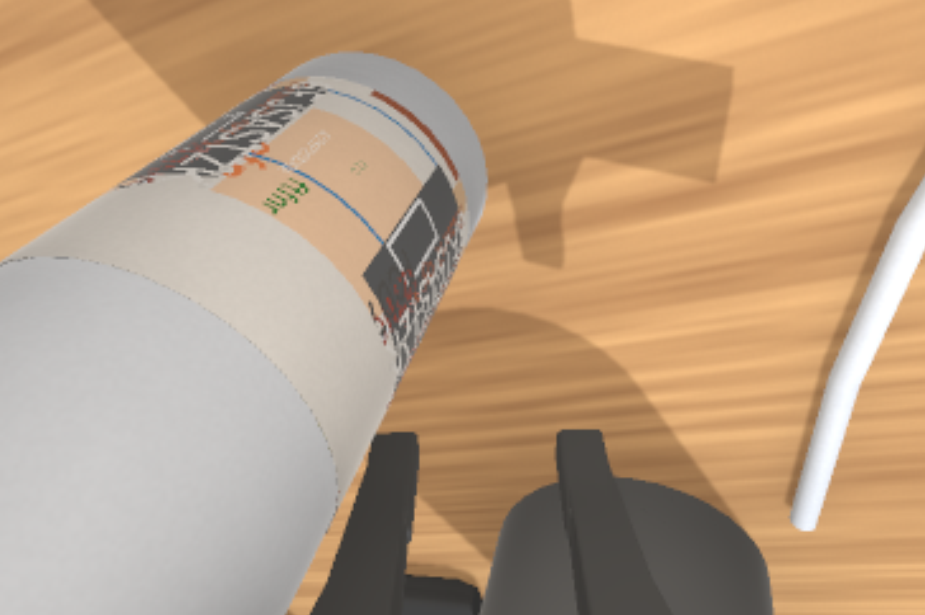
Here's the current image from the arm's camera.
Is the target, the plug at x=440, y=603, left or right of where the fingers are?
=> left
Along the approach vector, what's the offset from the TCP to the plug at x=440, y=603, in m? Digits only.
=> 0.039
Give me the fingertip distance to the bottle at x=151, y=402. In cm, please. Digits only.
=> 7.2
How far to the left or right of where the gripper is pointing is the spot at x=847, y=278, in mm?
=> right: 69
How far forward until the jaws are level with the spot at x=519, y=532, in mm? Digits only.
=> 28
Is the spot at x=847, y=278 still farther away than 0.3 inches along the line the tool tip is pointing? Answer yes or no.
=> Yes
